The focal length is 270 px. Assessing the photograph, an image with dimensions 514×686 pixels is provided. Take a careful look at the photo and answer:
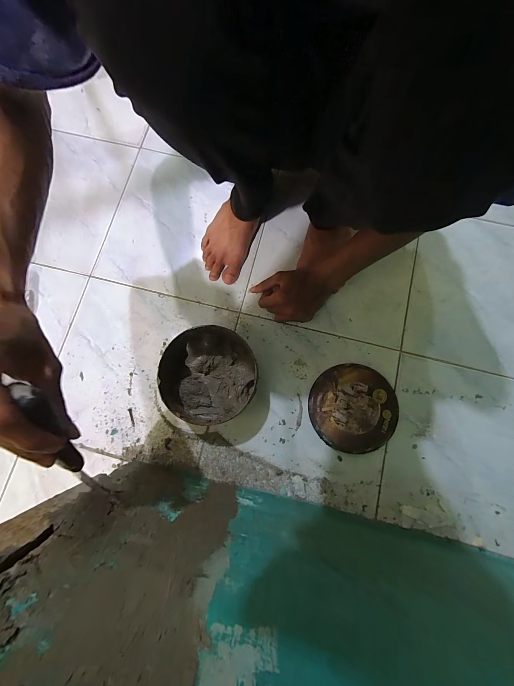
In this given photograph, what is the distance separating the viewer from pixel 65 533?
234 mm

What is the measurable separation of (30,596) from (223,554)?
14.6 cm

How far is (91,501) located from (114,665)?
17.9cm

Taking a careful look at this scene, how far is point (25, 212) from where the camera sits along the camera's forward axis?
247mm

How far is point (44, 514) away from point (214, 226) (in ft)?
1.567

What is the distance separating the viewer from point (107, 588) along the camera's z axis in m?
0.190

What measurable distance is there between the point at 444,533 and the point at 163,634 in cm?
45.6

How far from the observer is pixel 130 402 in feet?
1.553

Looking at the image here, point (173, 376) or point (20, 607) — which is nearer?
point (20, 607)

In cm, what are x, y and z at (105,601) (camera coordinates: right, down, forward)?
(-10.2, 17.4, 18.0)

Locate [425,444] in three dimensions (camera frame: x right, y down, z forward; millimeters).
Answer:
(286, 172, 453)

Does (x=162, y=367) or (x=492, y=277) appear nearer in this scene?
(x=162, y=367)

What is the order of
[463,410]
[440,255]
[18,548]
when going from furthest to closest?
[440,255] > [463,410] > [18,548]

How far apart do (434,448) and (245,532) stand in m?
0.346

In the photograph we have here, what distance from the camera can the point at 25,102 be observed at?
26.0cm

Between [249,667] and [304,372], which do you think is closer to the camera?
[249,667]

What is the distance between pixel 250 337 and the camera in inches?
19.54

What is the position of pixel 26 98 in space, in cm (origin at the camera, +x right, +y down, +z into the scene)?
(-22.6, -24.0, 26.2)

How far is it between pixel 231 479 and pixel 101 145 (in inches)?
28.13

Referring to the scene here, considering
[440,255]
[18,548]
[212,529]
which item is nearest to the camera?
[18,548]

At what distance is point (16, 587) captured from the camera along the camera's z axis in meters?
0.172

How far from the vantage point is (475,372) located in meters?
0.476

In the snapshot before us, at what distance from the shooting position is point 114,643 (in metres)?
0.154
